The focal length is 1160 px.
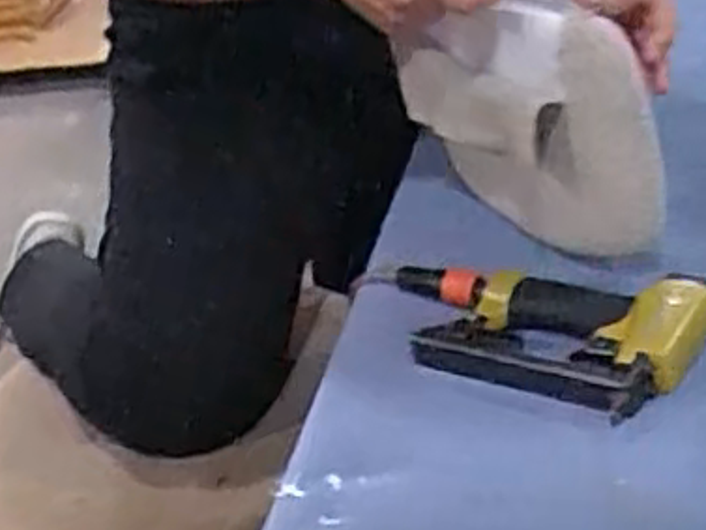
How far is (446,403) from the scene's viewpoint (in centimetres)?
81.4

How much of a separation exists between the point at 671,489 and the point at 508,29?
1.157 ft

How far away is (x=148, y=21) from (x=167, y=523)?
0.467 metres

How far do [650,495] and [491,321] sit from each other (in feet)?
0.712

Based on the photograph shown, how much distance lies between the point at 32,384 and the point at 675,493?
0.785 meters

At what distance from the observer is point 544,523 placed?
0.705 meters

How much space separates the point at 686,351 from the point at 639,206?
190 mm

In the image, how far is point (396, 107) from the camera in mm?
1086

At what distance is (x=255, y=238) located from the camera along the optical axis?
1406mm

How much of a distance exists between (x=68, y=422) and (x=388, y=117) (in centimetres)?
45.3

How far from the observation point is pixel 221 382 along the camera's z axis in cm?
155.8

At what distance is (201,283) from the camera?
1.492 m

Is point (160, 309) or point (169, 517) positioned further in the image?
point (160, 309)

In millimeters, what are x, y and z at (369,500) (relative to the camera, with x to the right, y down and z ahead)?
(11, 153, 753)

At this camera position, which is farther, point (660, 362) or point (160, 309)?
point (160, 309)

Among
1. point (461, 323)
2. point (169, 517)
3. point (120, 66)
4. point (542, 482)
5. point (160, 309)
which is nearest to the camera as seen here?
point (542, 482)

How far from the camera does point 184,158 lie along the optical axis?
1.335 metres

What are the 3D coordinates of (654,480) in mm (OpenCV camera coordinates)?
(187, 134, 699)

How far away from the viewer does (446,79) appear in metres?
0.965

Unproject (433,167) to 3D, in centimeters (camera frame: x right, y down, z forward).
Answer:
(7.5, -9.0, 107.7)

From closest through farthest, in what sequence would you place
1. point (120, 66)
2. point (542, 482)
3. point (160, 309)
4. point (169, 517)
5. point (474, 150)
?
point (542, 482) < point (474, 150) < point (169, 517) < point (120, 66) < point (160, 309)

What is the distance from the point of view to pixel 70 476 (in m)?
1.186

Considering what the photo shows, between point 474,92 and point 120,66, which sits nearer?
point 474,92
